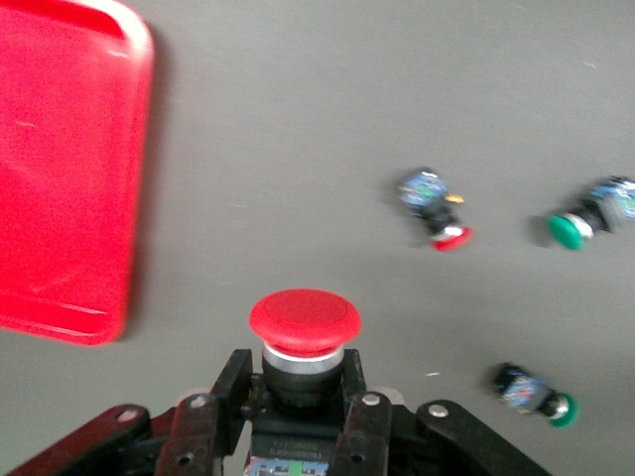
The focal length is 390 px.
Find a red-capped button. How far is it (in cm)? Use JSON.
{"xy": [303, 322], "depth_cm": 13.1}
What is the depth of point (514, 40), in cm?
33.7
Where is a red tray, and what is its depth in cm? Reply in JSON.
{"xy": [75, 59], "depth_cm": 34.8}
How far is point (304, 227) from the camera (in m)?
0.389
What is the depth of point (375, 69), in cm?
34.7
